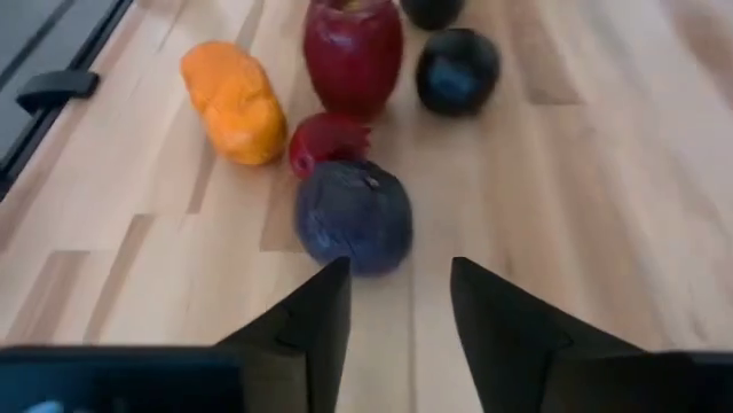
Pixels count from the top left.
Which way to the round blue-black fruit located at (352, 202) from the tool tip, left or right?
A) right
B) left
B)
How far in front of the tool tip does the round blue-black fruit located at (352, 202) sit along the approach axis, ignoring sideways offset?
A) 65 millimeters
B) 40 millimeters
A)
